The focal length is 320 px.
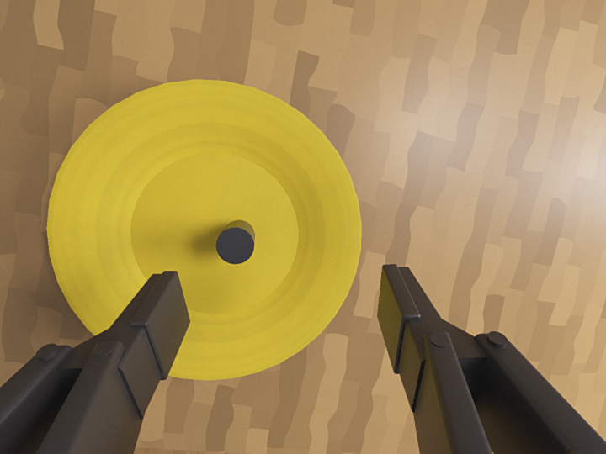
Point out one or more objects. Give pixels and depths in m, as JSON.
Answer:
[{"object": "plate", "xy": [176, 209], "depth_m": 0.224}, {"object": "cylinder", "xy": [236, 242], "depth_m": 0.195}]

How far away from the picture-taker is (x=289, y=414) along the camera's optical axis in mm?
263

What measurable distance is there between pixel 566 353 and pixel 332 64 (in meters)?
0.325

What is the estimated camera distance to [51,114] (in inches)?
8.24

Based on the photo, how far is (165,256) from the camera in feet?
0.748

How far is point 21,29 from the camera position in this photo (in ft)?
0.658

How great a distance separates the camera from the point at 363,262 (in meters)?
0.253

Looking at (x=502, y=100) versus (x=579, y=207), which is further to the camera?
(x=579, y=207)

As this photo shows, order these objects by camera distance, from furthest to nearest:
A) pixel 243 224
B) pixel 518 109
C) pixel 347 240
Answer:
pixel 518 109, pixel 347 240, pixel 243 224

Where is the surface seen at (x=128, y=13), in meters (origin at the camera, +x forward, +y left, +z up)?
(0.207, 0.113, 0.138)

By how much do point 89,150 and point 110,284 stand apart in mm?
89

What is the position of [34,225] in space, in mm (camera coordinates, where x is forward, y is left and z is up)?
(217, 182, 1)

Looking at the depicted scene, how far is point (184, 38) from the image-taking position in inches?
8.41

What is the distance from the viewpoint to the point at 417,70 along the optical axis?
0.238 metres

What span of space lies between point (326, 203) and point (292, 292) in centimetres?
7.2

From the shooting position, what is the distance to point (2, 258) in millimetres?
217

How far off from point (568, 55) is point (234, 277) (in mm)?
312

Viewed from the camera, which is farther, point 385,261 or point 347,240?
point 385,261
